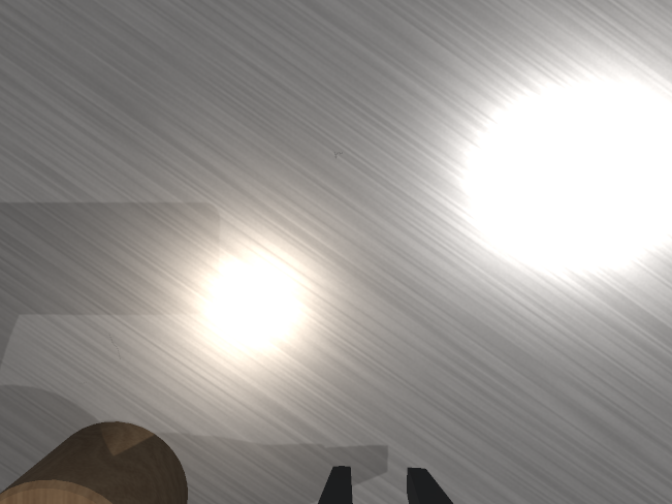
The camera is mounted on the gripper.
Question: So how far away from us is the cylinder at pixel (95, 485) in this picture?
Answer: Maybe 3.8 inches.

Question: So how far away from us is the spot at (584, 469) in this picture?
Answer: Maybe 4.8 inches.

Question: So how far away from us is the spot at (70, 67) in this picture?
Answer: Maybe 4.6 inches.

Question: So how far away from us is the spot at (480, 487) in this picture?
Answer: Maybe 4.9 inches.

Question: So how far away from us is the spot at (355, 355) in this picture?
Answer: Maybe 4.8 inches.

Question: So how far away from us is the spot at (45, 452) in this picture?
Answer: Maybe 4.9 inches.

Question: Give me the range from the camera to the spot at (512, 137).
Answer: About 4.6 inches from the camera.

